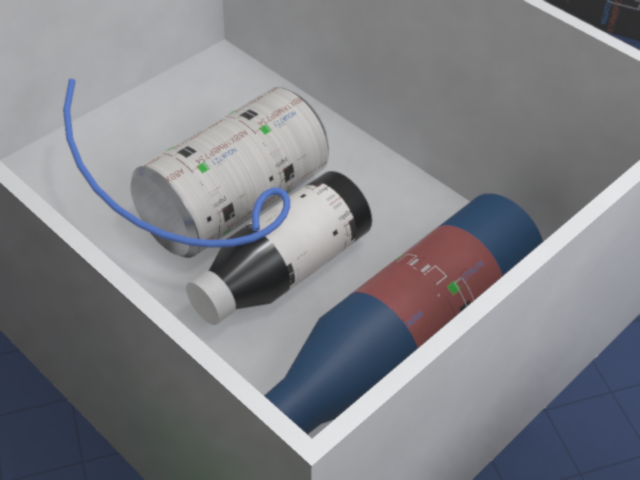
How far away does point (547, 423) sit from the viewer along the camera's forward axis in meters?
0.567

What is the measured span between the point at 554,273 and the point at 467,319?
63mm

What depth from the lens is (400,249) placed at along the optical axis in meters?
0.651

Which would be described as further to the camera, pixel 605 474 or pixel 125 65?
pixel 125 65

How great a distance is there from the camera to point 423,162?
69.8 cm

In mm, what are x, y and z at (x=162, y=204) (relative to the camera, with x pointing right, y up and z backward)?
(-97, 22, -607)

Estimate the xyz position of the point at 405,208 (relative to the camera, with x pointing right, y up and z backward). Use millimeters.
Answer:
(59, 22, -677)

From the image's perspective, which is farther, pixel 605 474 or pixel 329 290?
pixel 329 290

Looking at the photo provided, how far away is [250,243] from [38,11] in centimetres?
22.1

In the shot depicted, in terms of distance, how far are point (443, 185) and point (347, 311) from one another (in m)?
0.185

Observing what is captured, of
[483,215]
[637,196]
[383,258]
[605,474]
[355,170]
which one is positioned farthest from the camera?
[355,170]

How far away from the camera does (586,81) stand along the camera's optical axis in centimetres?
55.4

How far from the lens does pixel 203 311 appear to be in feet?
1.935

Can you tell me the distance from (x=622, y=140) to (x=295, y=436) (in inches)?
11.60

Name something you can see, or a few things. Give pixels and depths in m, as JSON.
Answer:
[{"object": "bottle", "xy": [403, 308], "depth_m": 0.542}]

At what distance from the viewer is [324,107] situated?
74.8 cm

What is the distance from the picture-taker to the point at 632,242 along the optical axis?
0.512 m

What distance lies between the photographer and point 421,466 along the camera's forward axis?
17.92 inches
